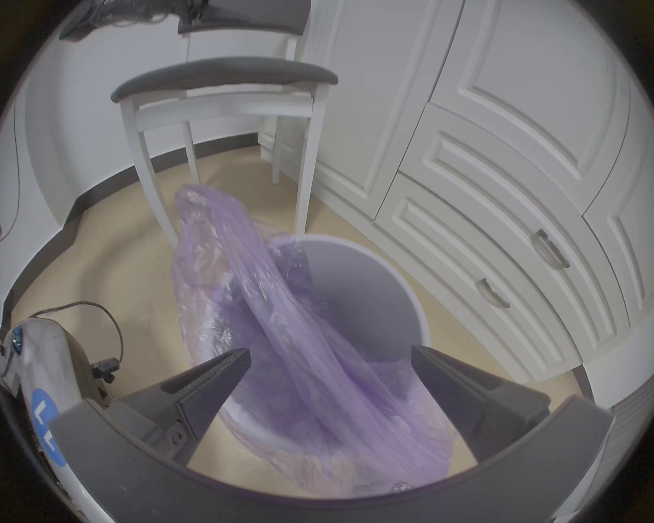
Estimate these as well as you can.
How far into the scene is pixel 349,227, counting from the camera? ~25.1 in.
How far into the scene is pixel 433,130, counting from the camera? ~11.6 in.
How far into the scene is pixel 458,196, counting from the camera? ~12.9 in.
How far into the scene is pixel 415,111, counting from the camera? ~11.8 in.
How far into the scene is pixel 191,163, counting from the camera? ~19.6 in.
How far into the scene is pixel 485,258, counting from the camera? ~13.3 in.
